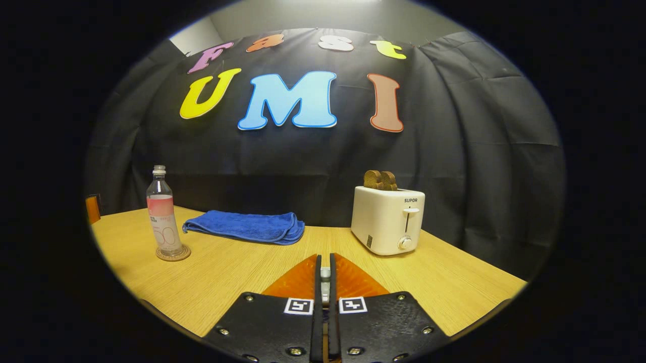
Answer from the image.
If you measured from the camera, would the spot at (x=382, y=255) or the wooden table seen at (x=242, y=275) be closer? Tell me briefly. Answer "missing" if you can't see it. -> The wooden table seen at (x=242, y=275), it seems.
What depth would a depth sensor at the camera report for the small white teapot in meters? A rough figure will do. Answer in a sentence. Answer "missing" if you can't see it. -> missing
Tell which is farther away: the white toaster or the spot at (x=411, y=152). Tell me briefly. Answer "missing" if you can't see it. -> Probably the spot at (x=411, y=152).
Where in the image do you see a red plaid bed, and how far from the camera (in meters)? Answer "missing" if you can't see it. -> missing
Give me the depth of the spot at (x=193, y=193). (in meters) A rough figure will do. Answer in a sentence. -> The camera is 0.50 metres from the spot at (x=193, y=193).
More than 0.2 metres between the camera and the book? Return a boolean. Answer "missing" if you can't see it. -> missing
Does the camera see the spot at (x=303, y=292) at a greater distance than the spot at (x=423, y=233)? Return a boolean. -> false
